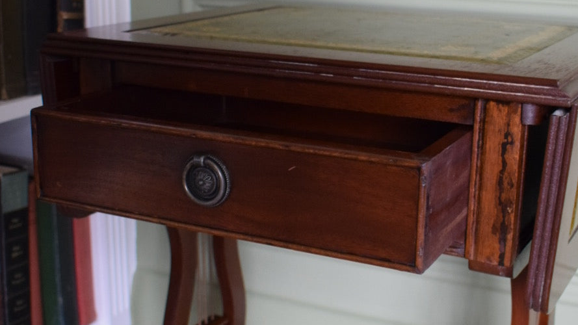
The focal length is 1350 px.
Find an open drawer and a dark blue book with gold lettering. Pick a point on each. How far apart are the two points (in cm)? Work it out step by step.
Open drawer: at (262, 171), depth ≈ 109.3 cm
Dark blue book with gold lettering: at (9, 249), depth ≈ 154.6 cm
Offset in the image plane ≈ 31.4 cm
Depth offset = 154.6 − 109.3 = 45.3 cm
Total distance = √(offset in the image plane² + depth offset²) = √(31.4² + 45.3²) = 55.1 cm
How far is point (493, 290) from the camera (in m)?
1.52
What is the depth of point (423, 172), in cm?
103.5
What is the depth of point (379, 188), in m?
1.05
